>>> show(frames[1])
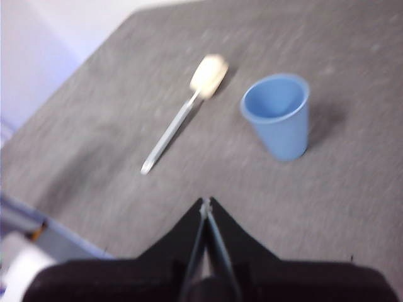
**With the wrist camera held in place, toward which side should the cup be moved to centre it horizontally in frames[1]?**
left

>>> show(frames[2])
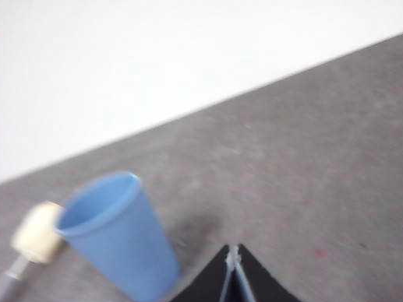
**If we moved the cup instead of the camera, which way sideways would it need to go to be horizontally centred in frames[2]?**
right

